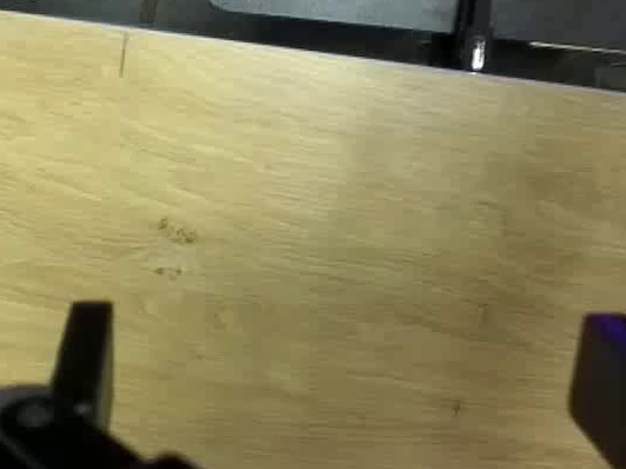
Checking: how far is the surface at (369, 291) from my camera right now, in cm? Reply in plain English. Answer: The range from the camera to the surface at (369, 291) is 53.1 centimeters.
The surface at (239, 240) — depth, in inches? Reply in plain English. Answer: The surface at (239, 240) sits 20.6 inches from the camera.
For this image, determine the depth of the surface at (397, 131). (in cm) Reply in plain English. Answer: Seen from the camera, the surface at (397, 131) lies at a depth of 51.0 centimeters.
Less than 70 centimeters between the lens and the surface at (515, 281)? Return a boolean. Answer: true
